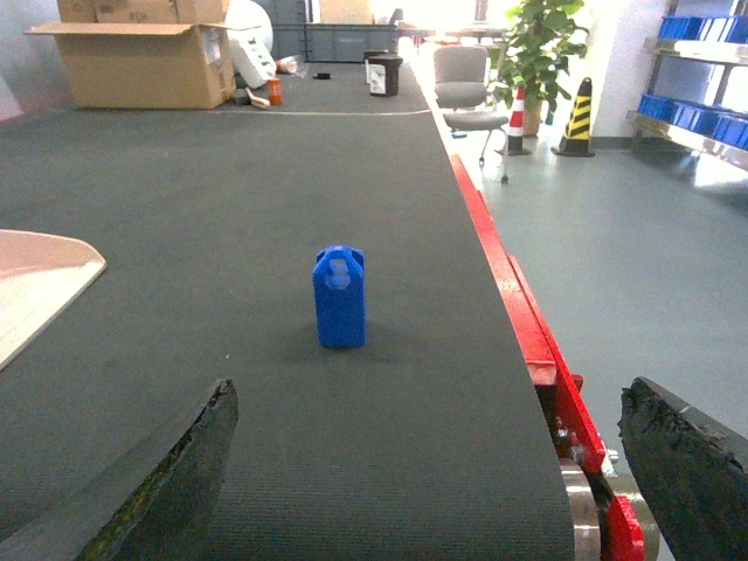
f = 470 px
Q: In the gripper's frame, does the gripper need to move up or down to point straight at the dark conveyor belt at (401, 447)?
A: down
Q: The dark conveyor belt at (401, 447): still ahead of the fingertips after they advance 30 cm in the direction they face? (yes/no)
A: no
